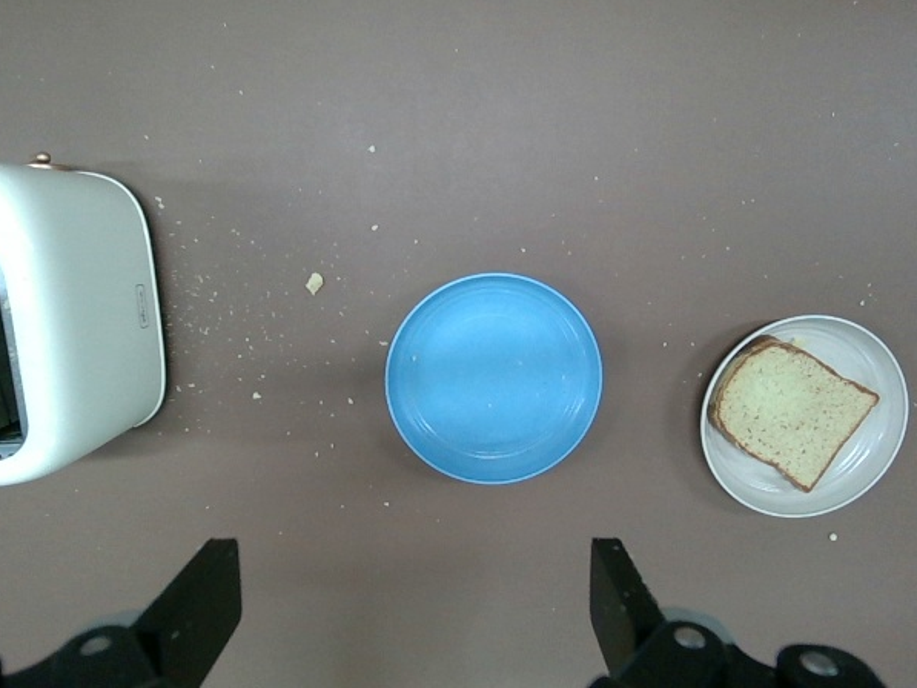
What's the lateral misalignment of the toaster relative to the jaws?
Answer:
Left by 255 millimeters
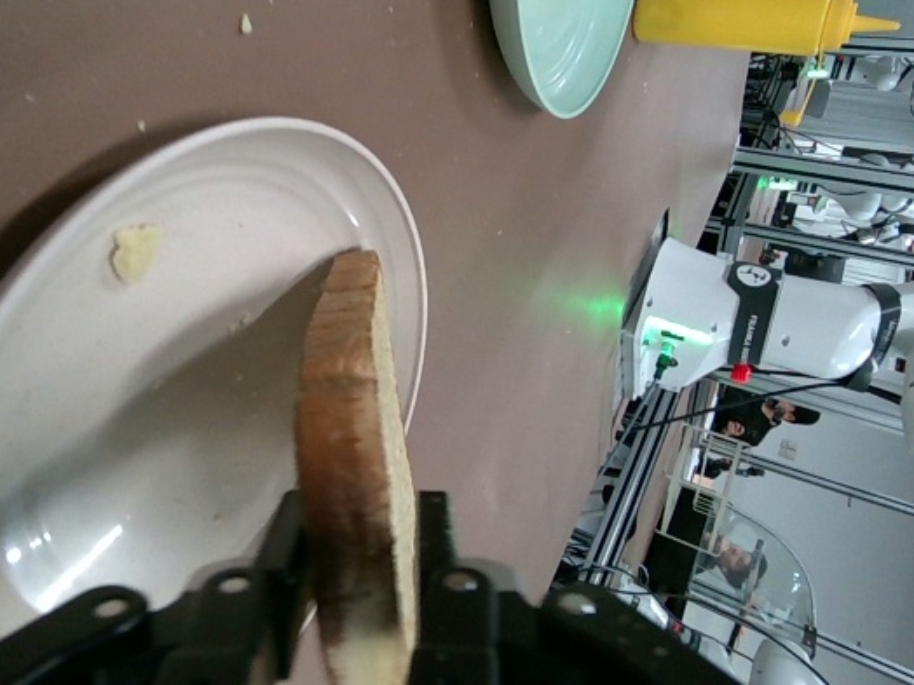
What's the lateral misalignment of the plate at [109, 426] relative to the jaws?
Answer:
Left by 69 millimeters
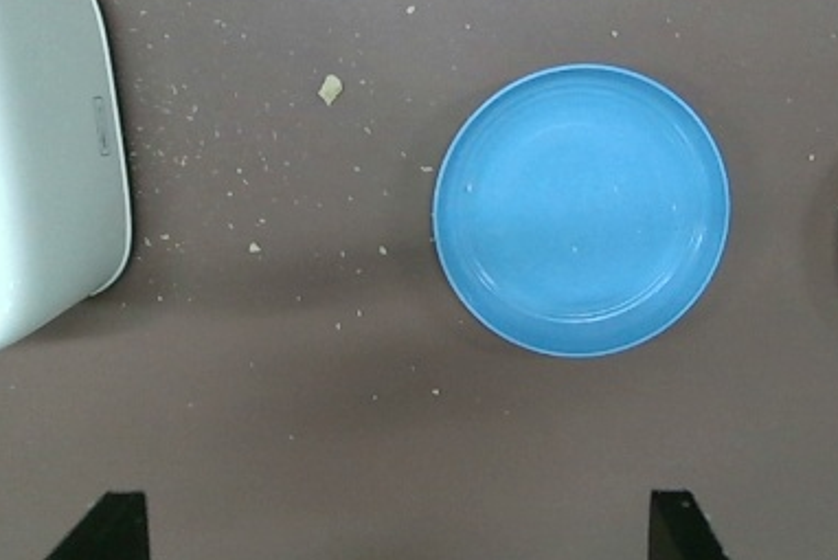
What's the lateral misalignment of the blue plate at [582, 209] relative to the jaws?
Answer:
Right by 97 millimeters
